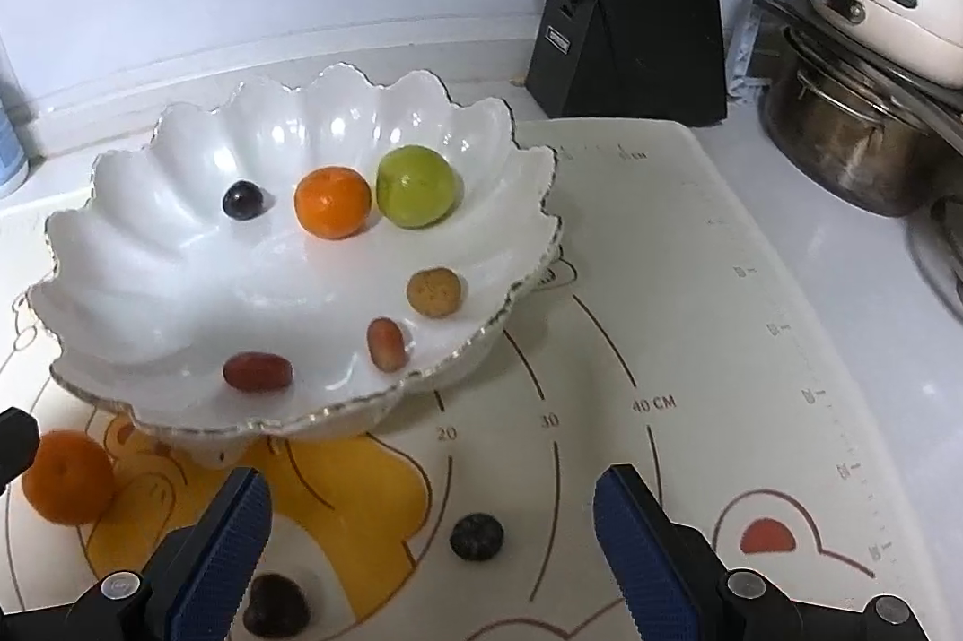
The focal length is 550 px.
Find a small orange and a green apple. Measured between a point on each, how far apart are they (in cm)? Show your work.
Small orange: at (333, 203), depth ≈ 30.7 cm
Green apple: at (415, 186), depth ≈ 30.5 cm
Difference in the image plane ≈ 4.8 cm
Depth difference = 30.7 - 30.5 = 0.2 cm
Total distance = √(difference in the image plane² + depth difference²) = √(4.8² + 0.2²) = 4.8 cm
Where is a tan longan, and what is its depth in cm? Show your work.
Position in the image: (433, 292)
Edge pixels: (407, 293), (463, 293)
Apparent span = 463 - 407 = 56 px
Physical span ≈ 2.8 cm
Depth = focal length · physical span / apparent span = 550 · 2.8 / 56 = 27.5 cm
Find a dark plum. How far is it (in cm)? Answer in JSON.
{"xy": [275, 605], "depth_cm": 18.3}
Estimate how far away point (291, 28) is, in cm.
42.9
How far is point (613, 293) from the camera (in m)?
0.307
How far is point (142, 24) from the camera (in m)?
0.392
